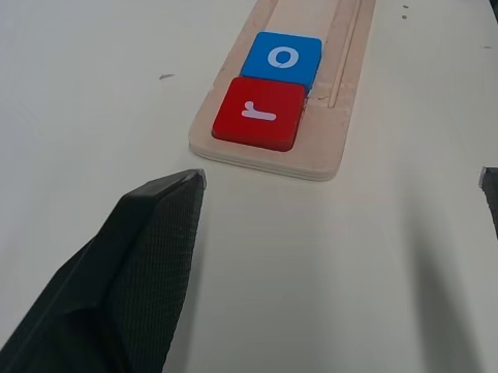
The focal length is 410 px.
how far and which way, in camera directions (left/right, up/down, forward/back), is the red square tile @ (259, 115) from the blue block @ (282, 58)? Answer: Left 1 centimeter, down 3 centimeters, back 2 centimeters
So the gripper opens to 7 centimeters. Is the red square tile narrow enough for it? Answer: Yes
